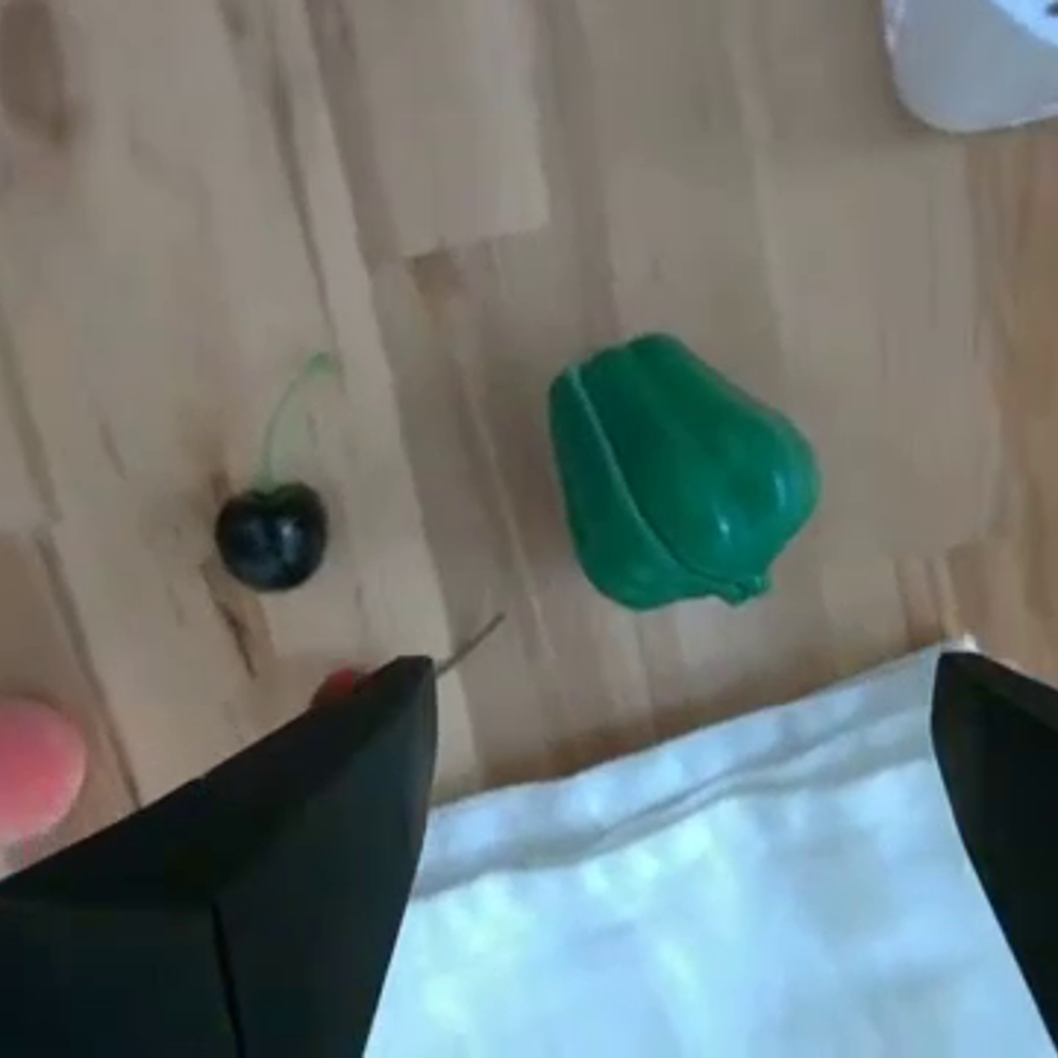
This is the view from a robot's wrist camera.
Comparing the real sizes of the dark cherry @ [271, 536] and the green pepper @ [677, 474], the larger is the green pepper.
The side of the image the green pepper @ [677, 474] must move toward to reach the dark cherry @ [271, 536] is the left.
